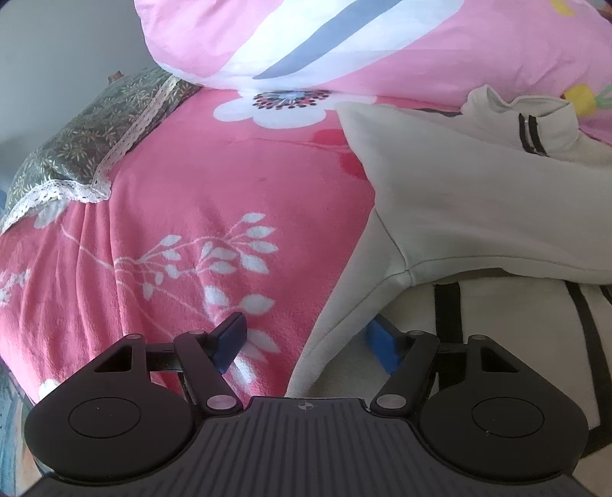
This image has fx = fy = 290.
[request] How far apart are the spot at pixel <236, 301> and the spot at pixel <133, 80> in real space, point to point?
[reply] 597 mm
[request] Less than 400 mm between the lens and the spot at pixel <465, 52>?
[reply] Yes
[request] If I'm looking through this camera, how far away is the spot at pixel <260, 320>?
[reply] 157 mm
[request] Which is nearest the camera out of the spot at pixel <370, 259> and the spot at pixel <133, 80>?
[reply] The spot at pixel <370, 259>
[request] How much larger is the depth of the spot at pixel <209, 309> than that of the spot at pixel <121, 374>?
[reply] 103 mm
